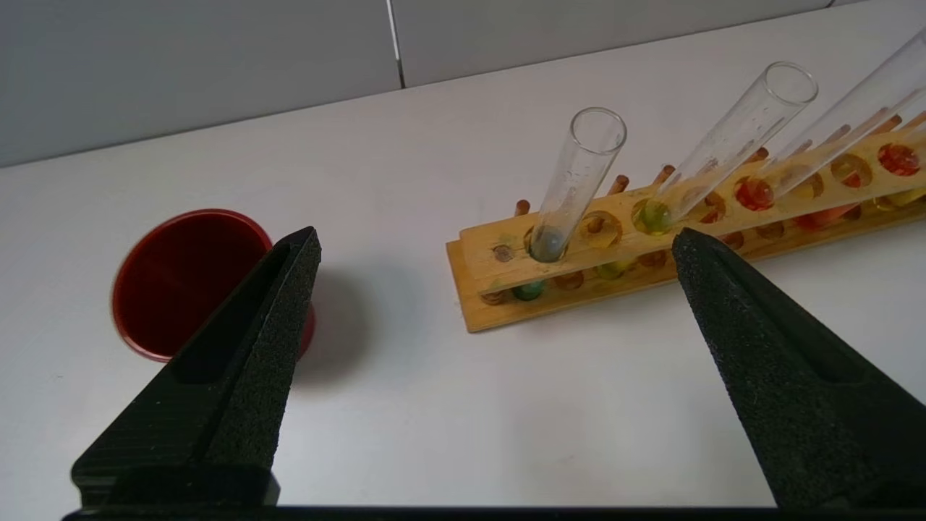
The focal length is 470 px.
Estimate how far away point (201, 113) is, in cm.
37.3
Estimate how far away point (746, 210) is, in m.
0.254
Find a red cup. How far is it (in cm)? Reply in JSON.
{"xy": [191, 261], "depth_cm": 27.0}
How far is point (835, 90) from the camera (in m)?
0.399
